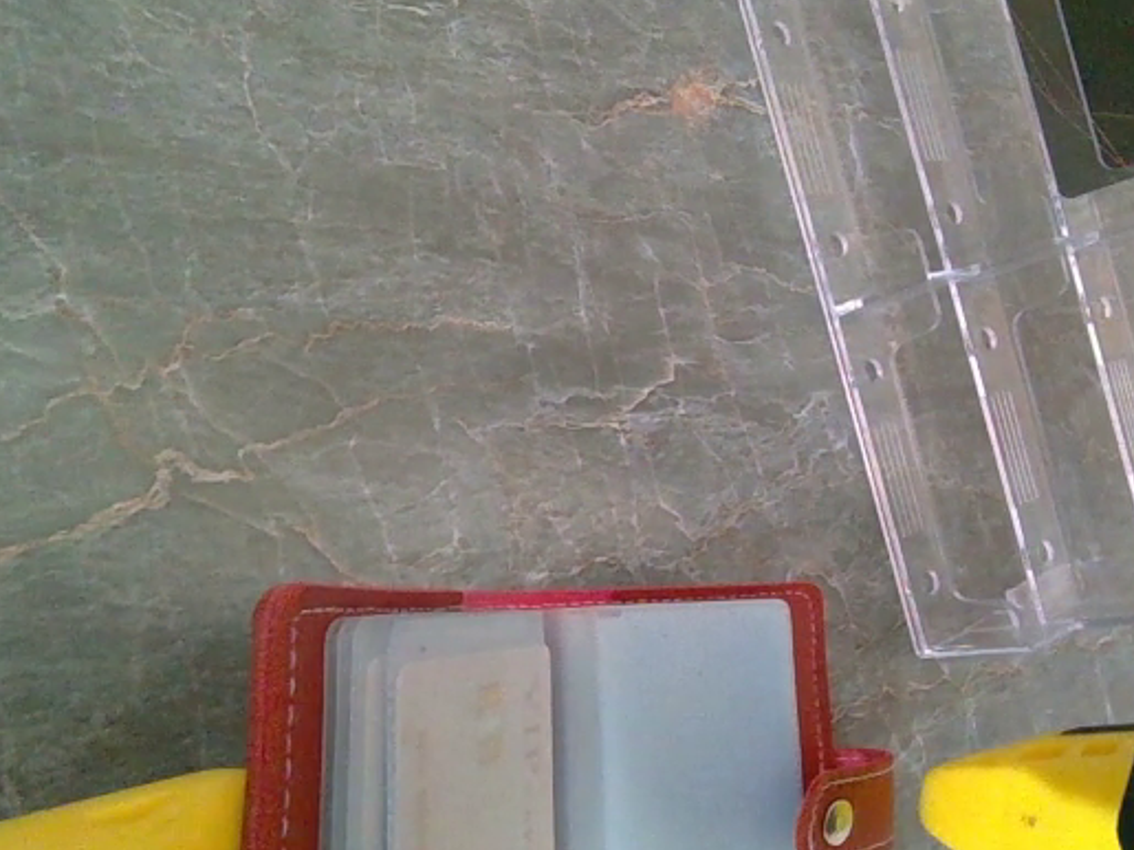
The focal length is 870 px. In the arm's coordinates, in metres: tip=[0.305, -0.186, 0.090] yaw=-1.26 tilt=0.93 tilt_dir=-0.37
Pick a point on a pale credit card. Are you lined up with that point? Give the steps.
Pale credit card: at (465, 820)
Spot straight below the gripper: (475, 752)
Gap right in the picture ≈ -0.001 m
Gap up in the picture ≈ -0.010 m
Picture right, in the arm's axes = (cos(yaw), sin(yaw)) = (cos(-1.26), sin(-1.26)) = (0.306, -0.952)
Picture up, in the arm's axes = (-sin(yaw), cos(yaw)) = (0.952, 0.306)
Move = gap right × picture right + gap up × picture up = -0.001 × (0.306, -0.952) + (-0.010) × (0.952, 0.306) = (-0.010, -0.002) m
Target = tip + move = (0.305, -0.186) + (-0.010, -0.002) = (0.295, -0.188) m
Length of the move = √((-0.010)² + (-0.002)²) = 0.010 m
Lined up (within 0.02 m)? 0.010 < 0.02, so yes
